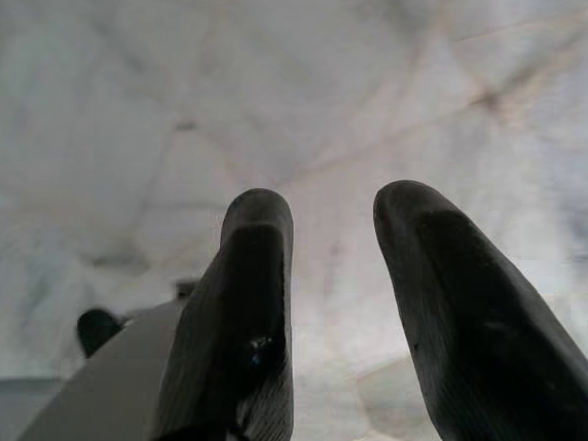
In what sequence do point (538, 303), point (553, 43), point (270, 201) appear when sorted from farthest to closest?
point (553, 43) → point (270, 201) → point (538, 303)

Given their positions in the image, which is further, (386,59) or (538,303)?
(386,59)

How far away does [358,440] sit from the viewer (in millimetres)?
639

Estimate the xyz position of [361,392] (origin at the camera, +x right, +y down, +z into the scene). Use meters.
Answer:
(0.102, 0.260, 0.635)

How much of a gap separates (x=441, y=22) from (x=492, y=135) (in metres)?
0.185

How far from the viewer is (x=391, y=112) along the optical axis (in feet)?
2.016

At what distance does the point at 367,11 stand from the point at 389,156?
220mm

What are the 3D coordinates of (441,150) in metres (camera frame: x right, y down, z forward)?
(0.220, -0.104, 0.615)

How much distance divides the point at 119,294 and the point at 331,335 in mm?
333

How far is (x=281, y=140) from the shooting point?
0.622 m

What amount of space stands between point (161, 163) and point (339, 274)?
0.320 m

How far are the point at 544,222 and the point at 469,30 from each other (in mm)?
306

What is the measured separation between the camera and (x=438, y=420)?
0.230 feet

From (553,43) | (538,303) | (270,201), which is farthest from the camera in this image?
(553,43)

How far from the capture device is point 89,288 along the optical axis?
2.114 feet

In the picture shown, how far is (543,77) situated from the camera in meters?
0.603

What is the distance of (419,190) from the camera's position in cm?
8.7

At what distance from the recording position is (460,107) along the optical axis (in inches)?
24.02

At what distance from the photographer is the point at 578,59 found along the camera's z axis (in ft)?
1.965

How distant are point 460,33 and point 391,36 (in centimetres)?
10.2

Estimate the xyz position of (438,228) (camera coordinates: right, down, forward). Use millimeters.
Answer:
(24, 1, 70)

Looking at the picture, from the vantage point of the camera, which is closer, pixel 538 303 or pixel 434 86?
pixel 538 303

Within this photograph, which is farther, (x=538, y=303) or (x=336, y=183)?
(x=336, y=183)
